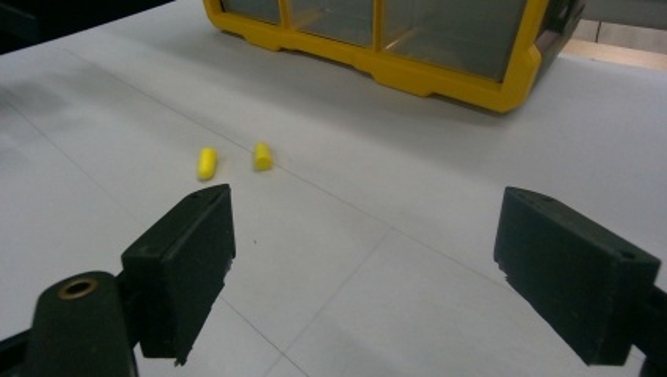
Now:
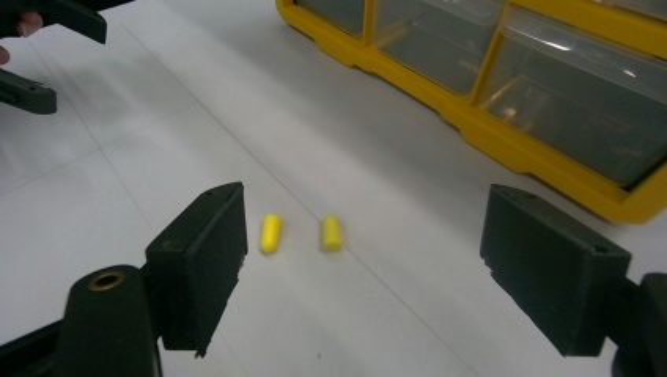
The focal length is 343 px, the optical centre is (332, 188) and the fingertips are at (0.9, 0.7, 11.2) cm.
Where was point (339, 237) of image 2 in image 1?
[269, 155]
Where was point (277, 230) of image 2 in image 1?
[213, 161]
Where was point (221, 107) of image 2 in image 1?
[159, 92]
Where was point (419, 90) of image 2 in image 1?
[334, 52]
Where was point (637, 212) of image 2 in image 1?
[513, 95]
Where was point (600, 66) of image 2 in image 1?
out of view
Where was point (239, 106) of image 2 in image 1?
[177, 88]
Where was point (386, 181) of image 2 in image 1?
[311, 119]
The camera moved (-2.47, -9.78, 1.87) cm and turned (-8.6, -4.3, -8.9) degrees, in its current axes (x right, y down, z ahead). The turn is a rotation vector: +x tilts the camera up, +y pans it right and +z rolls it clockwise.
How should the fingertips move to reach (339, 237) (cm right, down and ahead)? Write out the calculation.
Same point in image 1: (269, 155)
Lens distortion: small
With the camera's turn undone = (269, 155) rotated by (8.6, 4.3, 8.9) degrees = (304, 95)
Disparity in y = 95 - 237 = -142 px
Pixels from centre = 95 - 188 = -93 px
Depth = (focal length * move down - pixels from centre * move ahead) / disparity = (343 * (-9.78) - (-93) * 1.87) / (-142) = (-3354.54 - (-173.91)) / (-142) = -3180.63 / (-142) = 22.4 cm
Right of the camera = (x - centre x) * depth / focal length = (339 - 332) * 22.4 / 343 = 0.5 cm
Down from the camera = (y - centre y) * depth / focal length = (237 - 188) * 22.4 / 343 = 3.2 cm
From the fingertips = (right, down, depth) - fingertips = (0.5, 3.2, 22.4) - (0.9, 0.7, 11.2) = (-0.4, 2.5, 11.2) cm
Between the fingers? no
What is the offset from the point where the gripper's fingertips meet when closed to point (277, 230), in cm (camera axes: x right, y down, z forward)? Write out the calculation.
Same point in image 1: (213, 161)
Lens distortion: small
With the camera's turn undone = (213, 161) rotated by (8.6, 4.3, 8.9) degrees = (248, 93)
Disparity in y = 93 - 230 = -137 px
Pixels from centre = 93 - 188 = -95 px
Depth = (focal length * move down - pixels from centre * move ahead) / disparity = (343 * (-9.78) - (-95) * 1.87) / (-137) = (-3354.54 - (-177.65)) / (-137) = -3176.89 / (-137) = 23.2 cm
Right of the camera = (x - centre x) * depth / focal length = (277 - 332) * 23.2 / 343 = -3.7 cm
Down from the camera = (y - centre y) * depth / focal length = (230 - 188) * 23.2 / 343 = 2.8 cm
From the fingertips = (right, down, depth) - fingertips = (-3.7, 2.8, 23.2) - (0.9, 0.7, 11.2) = (-4.6, 2.1, 12.0) cm
Between the fingers? no
